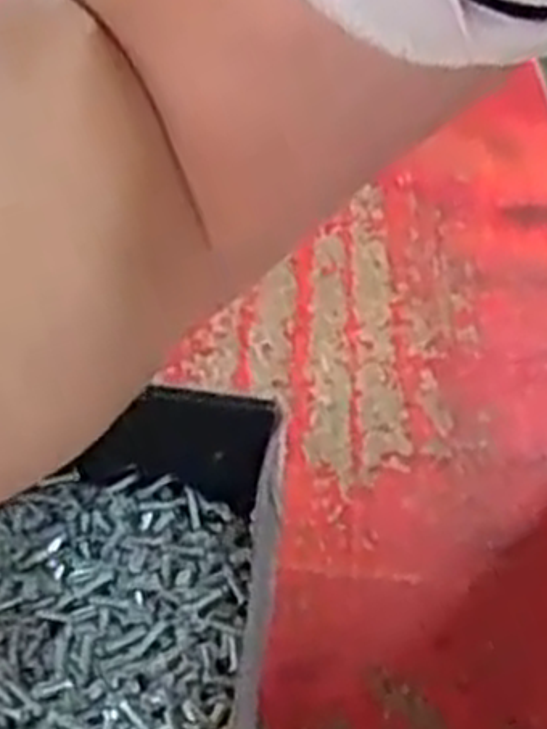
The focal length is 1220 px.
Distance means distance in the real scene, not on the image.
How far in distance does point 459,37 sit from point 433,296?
240 millimetres

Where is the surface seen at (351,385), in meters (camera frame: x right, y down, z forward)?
(0.029, 0.009, 0.476)

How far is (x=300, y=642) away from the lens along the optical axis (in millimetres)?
373

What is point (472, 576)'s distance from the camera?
400 mm

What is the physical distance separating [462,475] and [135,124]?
8.17 inches

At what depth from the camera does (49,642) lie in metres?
0.350

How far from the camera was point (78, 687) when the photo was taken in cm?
33.6

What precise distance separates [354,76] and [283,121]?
0.064 feet

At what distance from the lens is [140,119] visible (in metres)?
0.285

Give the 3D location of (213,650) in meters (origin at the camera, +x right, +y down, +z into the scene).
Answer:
(-0.017, 0.083, 0.349)

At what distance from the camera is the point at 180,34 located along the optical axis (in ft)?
0.961

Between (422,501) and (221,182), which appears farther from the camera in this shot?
(422,501)

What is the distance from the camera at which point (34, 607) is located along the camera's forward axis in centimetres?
36.1

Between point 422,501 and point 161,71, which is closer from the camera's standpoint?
point 161,71

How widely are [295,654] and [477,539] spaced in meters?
0.082

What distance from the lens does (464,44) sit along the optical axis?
11.37 inches

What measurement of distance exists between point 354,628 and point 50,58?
0.195 metres

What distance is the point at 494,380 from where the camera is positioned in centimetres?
48.1

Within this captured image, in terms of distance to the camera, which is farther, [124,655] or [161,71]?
[124,655]

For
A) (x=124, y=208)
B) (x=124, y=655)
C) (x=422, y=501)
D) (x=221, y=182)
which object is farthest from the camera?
(x=422, y=501)

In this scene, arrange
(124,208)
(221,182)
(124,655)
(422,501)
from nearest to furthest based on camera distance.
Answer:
(124,208) → (221,182) → (124,655) → (422,501)

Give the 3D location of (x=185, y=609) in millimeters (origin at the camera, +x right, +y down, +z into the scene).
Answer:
(-26, 73, 362)

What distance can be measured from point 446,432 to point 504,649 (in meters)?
0.102
